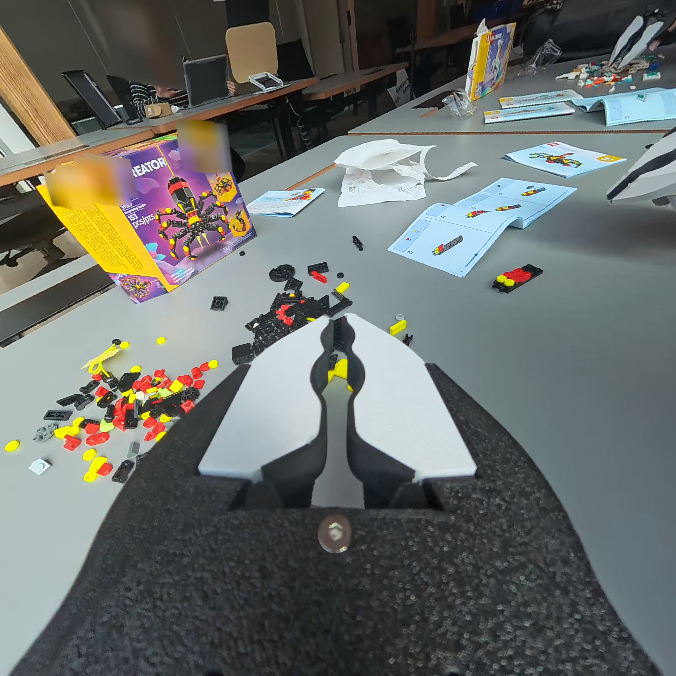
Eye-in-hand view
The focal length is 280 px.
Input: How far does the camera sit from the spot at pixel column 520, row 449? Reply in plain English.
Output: Around 6.8 cm.
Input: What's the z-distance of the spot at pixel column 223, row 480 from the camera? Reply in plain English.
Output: Somewhere near 6.2 cm.
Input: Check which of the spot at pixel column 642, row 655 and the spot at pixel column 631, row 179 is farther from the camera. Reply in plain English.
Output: The spot at pixel column 631, row 179, I'd say.
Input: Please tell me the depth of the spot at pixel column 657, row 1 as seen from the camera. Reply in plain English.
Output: Depth: 68.2 cm.
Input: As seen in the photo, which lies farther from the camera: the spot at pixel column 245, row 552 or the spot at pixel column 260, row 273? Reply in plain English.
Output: The farther one is the spot at pixel column 260, row 273.
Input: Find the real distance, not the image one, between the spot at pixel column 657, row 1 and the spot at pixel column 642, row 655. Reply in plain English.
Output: About 129.1 cm apart.
